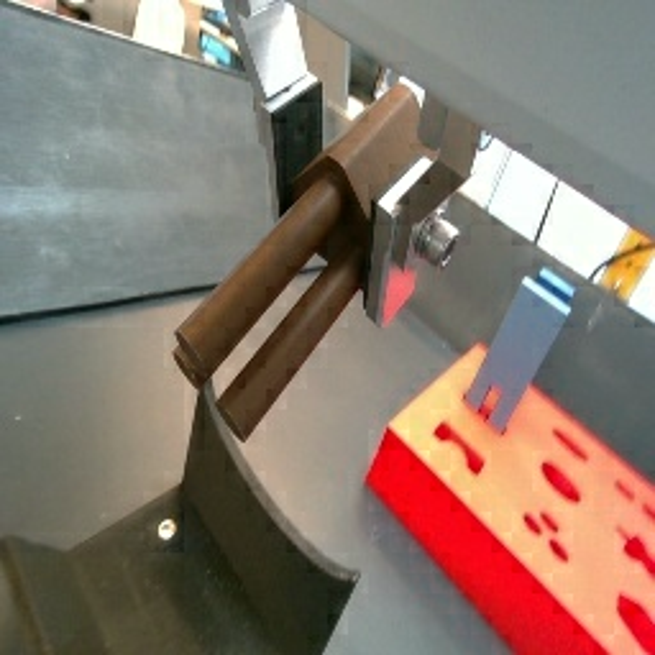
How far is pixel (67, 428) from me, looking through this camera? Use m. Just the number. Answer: 0.267
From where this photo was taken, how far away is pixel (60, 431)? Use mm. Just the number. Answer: 263
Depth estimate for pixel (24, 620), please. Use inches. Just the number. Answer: 6.3
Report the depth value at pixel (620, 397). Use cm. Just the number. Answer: 46.8
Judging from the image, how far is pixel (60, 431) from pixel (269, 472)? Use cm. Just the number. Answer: 14.5
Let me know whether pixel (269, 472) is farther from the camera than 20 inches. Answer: no
